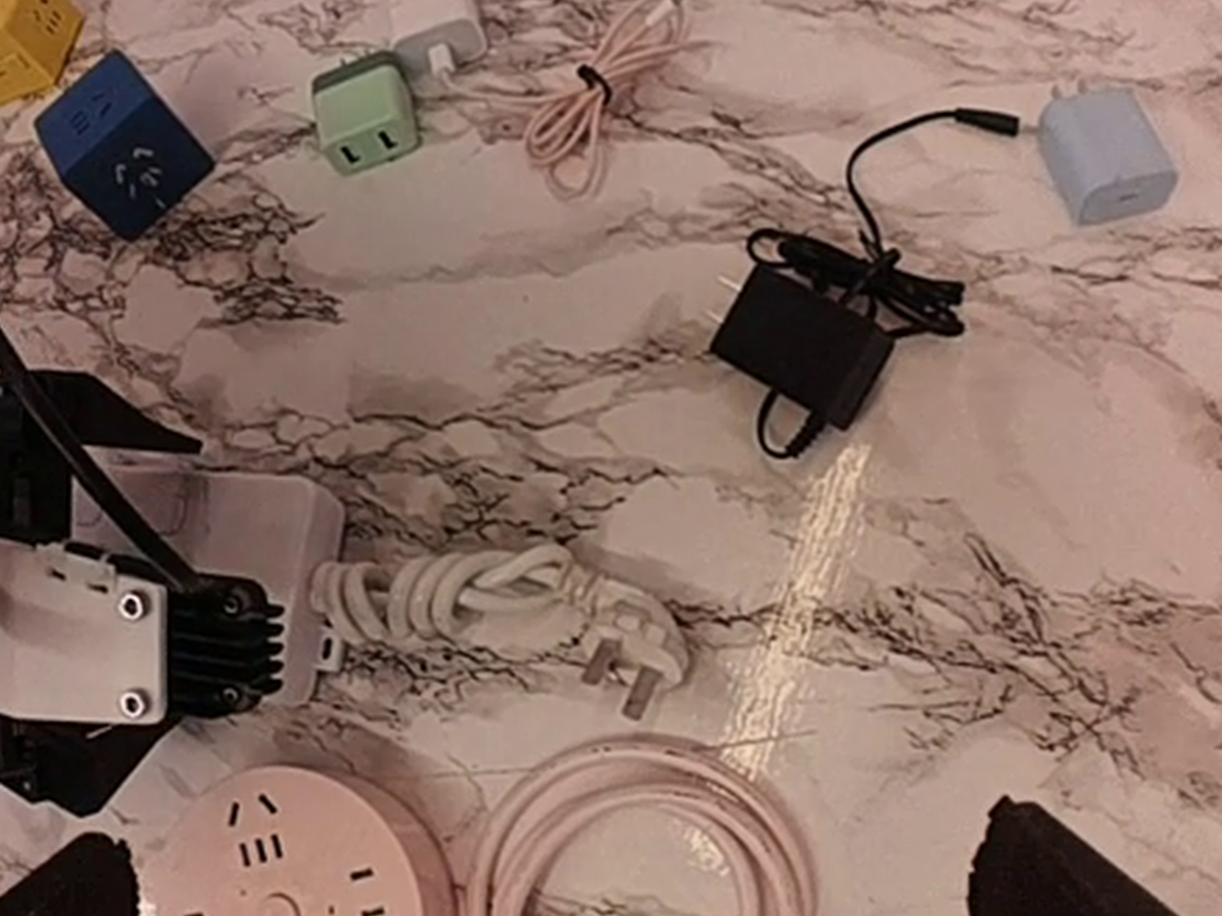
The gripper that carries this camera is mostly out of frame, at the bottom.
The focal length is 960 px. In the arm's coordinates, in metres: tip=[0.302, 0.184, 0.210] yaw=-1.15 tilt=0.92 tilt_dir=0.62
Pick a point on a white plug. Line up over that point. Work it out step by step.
White plug: pixel (435, 26)
Spot straight below the gripper: (711, 848)
Offset right in the picture ≈ -0.088 m
Offset up in the picture ≈ 0.337 m
Picture right, in the arm's axes = (cos(yaw), sin(yaw)) = (cos(-1.15), sin(-1.15)) = (0.408, -0.913)
Picture up, in the arm's axes = (-sin(yaw), cos(yaw)) = (0.913, 0.408)
Move = offset right × picture right + offset up × picture up = -0.088 × (0.408, -0.913) + 0.337 × (0.913, 0.408) = (0.272, 0.218) m
Target = tip + move = (0.302, 0.184) + (0.272, 0.218) = (0.574, 0.402) m
Length of the move = √(0.272² + 0.218²) = 0.349 m
Lined up already (within 0.02 m)? 0.349 ≥ 0.02, so no
